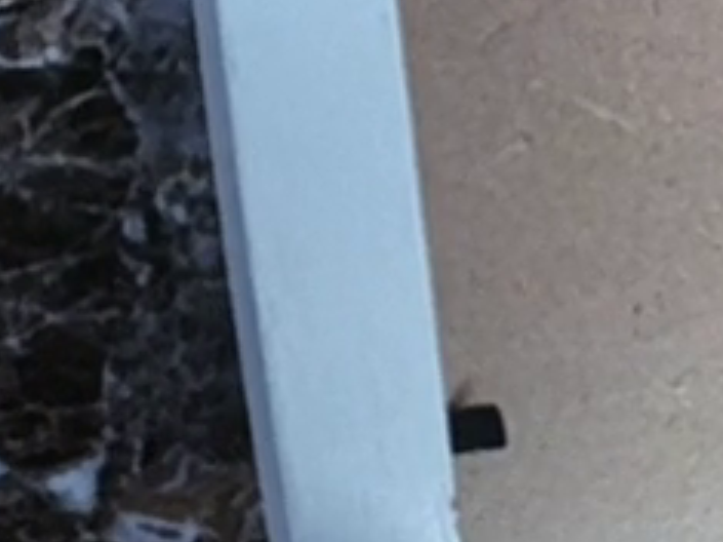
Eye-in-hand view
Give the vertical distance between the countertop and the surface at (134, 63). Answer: Around 0.0 cm.
